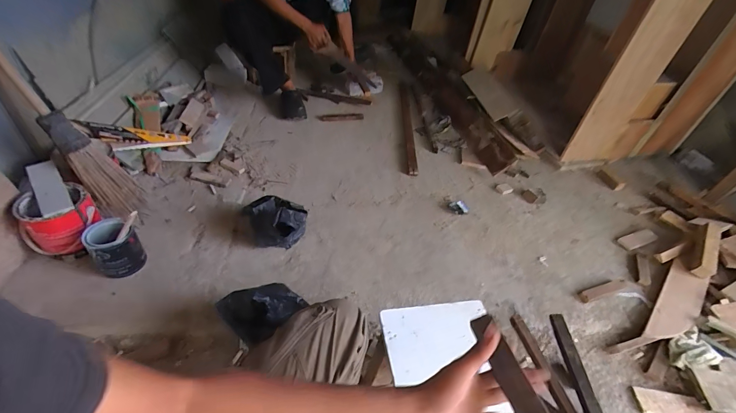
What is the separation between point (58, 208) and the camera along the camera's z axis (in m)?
0.870

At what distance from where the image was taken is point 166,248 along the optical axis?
1.035 metres

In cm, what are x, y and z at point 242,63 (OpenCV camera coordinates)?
(-63.7, -72.7, 171.8)

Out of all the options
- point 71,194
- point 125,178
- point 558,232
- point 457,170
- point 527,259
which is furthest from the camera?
point 457,170

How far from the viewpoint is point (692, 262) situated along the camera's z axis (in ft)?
3.620

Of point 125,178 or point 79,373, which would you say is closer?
point 79,373

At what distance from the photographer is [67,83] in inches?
42.95

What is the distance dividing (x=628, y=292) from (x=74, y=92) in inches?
73.80

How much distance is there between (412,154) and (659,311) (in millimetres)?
1015

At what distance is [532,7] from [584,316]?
1.896 m

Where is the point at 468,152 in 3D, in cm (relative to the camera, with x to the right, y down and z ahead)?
(46.4, -25.0, 157.5)

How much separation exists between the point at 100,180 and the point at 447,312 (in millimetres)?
1003

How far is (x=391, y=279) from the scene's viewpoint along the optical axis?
100.5 cm

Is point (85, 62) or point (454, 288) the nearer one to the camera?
point (454, 288)

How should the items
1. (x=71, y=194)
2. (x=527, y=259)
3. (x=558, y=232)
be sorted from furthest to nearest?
(x=558, y=232) > (x=527, y=259) > (x=71, y=194)

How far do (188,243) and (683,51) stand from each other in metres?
1.964

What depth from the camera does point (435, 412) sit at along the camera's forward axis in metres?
0.348

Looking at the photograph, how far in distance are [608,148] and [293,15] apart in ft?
5.165

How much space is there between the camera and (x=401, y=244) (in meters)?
1.156

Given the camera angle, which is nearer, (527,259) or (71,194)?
(71,194)

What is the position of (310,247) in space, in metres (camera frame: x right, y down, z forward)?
(-0.178, 0.129, 1.062)

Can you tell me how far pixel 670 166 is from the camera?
1722 millimetres

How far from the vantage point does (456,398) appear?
350mm
